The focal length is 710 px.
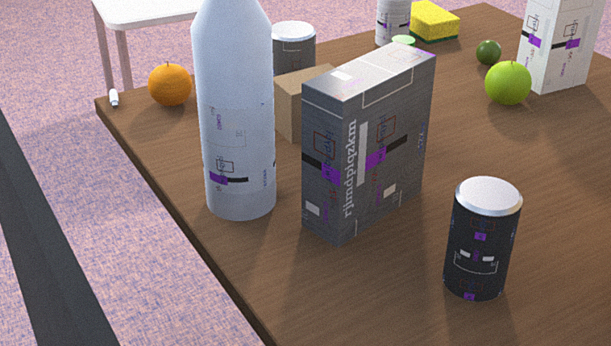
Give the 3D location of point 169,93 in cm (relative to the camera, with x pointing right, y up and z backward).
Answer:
(-20.4, 12.0, -106.2)

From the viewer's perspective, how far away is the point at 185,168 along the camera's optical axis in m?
0.954

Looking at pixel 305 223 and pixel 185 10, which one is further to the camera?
pixel 185 10

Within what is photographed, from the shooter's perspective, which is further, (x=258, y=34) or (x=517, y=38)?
(x=517, y=38)

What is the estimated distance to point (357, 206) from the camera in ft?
2.666

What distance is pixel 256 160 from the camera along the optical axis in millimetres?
820

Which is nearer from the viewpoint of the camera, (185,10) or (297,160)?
(297,160)

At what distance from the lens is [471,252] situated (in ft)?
2.324

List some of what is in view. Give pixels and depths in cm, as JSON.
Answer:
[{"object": "sponge", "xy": [432, 22], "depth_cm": 128.0}, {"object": "ball", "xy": [488, 52], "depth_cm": 119.5}, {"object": "can", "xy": [481, 238], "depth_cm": 69.4}, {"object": "box", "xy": [560, 33], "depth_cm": 108.0}]

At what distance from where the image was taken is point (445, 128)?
1.045m

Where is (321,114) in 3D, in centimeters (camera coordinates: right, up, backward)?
(1.7, 6.2, -74.3)

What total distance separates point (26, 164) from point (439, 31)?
848 millimetres

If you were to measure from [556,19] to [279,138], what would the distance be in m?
0.453

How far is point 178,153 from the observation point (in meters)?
0.986

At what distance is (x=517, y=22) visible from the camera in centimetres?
138.1

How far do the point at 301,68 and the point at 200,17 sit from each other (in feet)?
1.137

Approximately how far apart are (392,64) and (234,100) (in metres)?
0.179

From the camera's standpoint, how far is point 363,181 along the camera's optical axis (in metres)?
0.801
